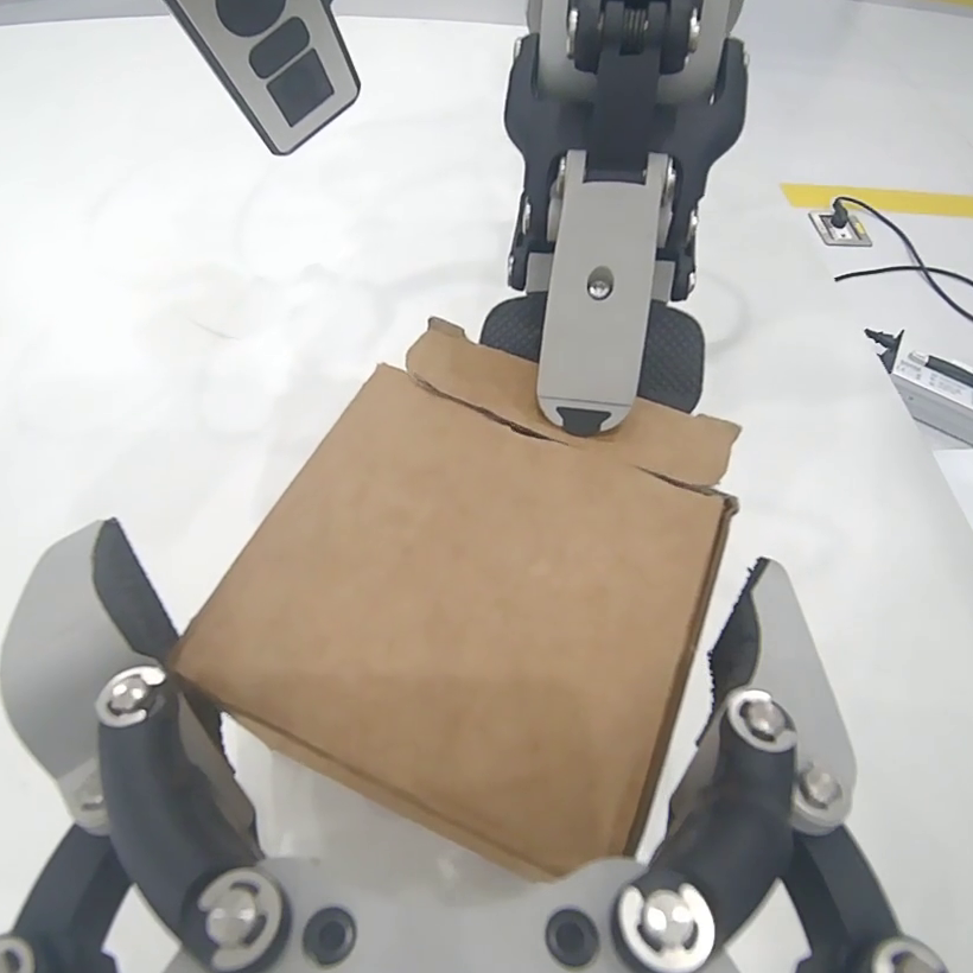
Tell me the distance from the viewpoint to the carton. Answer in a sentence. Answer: From the lens, the carton is about 110 millimeters away.
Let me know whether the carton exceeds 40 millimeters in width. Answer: Yes.
